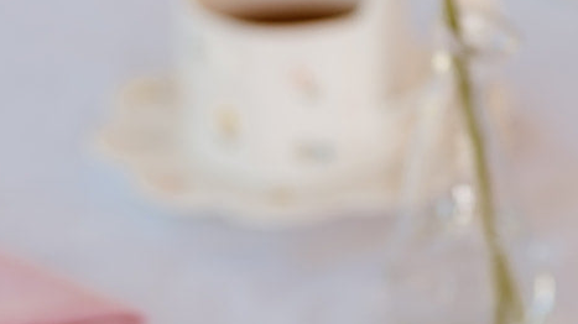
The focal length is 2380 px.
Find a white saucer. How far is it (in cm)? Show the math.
Position in the image: (215, 193)
Edges: (95, 135), (394, 209)
Size in the image = √((394 − 95)² + (209 − 135)²) = 308 px
Actual size ≈ 11.1 cm
Depth = focal length × actual size ÷ size in the image = 2380 × 11.1 ÷ 308 = 85.8 cm
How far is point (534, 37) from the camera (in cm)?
101.0
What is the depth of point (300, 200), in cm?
85.1
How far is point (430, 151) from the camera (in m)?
0.80
